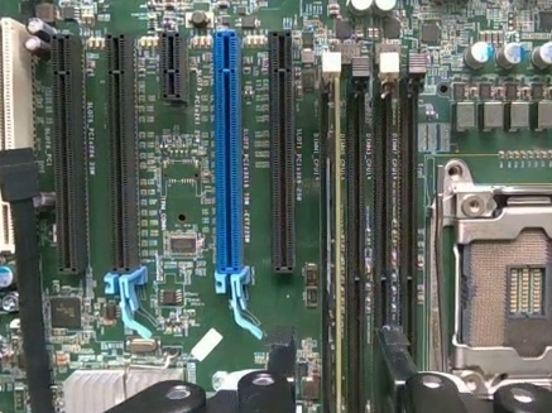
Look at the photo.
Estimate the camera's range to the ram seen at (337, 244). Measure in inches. approximately 7.5 in
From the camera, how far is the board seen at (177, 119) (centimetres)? approximately 19.6 cm
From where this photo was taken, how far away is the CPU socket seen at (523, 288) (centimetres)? approximately 19.4 cm
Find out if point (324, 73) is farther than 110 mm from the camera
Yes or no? yes
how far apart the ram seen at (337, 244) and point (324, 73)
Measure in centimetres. approximately 6.4 cm
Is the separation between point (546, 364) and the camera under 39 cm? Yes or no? yes
